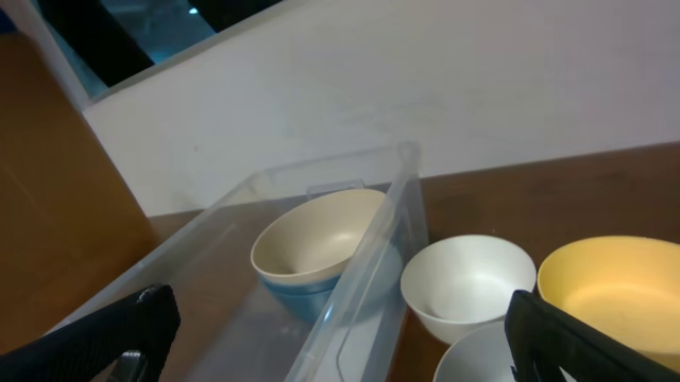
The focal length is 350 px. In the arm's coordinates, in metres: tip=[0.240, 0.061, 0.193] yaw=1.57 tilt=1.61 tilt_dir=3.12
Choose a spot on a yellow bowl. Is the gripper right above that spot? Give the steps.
Yellow bowl: at (610, 275)
Spot straight below the gripper: below the image
Gap right in the image: about 0.177 m
Gap up in the image: about 0.175 m
Image right, in the arm's axes = (cos(yaw), sin(yaw)) = (cos(1.57), sin(1.57)) = (0.001, 1.000)
Image up, in the arm's axes = (-sin(yaw), cos(yaw)) = (-1.000, 0.001)
Move = gap right * image right + gap up * image up = 0.177 * (0.001, 1.000) + 0.175 * (-1.000, 0.001) = (-0.175, 0.177) m
Goal = tip + move = (0.240, 0.061) + (-0.175, 0.177) = (0.065, 0.238) m
Length of the move = sqrt((-0.175)^2 + 0.177^2) = 0.249 m
Lined up (within 0.02 m)? 0.249 >= 0.02, so no
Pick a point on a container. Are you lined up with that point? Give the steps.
Container: at (241, 341)
Spot straight below the gripper: below the image
Gap right in the image: about -0.201 m
Gap up in the image: about 0.234 m
Image right, in the arm's axes = (cos(yaw), sin(yaw)) = (cos(1.57), sin(1.57)) = (0.001, 1.000)
Image up, in the arm's axes = (-sin(yaw), cos(yaw)) = (-1.000, 0.001)
Move = gap right * image right + gap up * image up = -0.201 * (0.001, 1.000) + 0.234 * (-1.000, 0.001) = (-0.234, -0.201) m
Goal = tip + move = (0.240, 0.061) + (-0.234, -0.201) = (0.006, -0.140) m
Length of the move = sqrt((-0.234)^2 + (-0.201)^2) = 0.308 m
Lined up (within 0.02 m)? 0.308 >= 0.02, so no
